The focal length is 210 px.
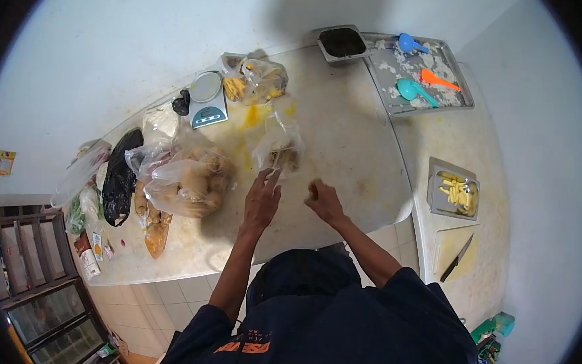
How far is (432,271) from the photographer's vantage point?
0.648m

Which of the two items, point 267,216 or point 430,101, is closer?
point 267,216

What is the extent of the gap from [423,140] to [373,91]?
282 millimetres

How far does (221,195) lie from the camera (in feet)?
2.149

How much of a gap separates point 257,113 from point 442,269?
99.1cm

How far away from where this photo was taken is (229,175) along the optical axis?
67.6cm

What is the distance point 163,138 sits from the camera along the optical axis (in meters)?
0.681

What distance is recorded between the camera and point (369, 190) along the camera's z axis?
2.195 feet

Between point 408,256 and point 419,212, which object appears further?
point 408,256

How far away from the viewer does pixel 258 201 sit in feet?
1.496

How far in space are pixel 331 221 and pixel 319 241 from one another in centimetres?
14.6

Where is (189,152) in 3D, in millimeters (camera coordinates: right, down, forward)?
(-341, -104, 629)

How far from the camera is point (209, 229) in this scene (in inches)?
27.19

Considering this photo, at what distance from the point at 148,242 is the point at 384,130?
3.288ft

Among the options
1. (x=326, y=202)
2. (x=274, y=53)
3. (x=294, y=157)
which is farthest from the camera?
(x=274, y=53)

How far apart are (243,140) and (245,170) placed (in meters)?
0.108

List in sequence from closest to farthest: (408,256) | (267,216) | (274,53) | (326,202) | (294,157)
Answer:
(267,216) < (326,202) < (294,157) < (274,53) < (408,256)

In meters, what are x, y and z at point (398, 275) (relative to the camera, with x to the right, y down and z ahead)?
(0.212, 0.180, 0.330)

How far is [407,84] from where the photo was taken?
0.674 meters

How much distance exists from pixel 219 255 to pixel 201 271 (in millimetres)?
108

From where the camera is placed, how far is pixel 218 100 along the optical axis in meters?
0.684

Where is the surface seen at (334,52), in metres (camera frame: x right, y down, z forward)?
(0.163, -0.492, 0.654)
